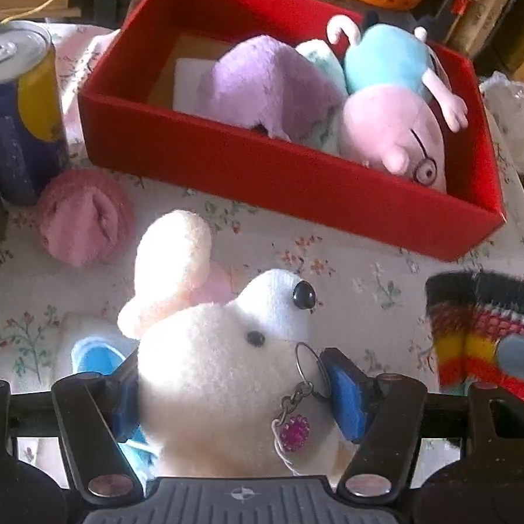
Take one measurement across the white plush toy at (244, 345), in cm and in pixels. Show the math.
Physical span ≈ 5.0 cm
Edge pixels: (138, 365), (309, 334)
Span in the image = √((309 − 138)² + (365 − 334)²) = 174 px
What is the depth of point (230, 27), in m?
0.359
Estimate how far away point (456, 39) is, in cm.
65.8
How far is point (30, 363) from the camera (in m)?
0.225
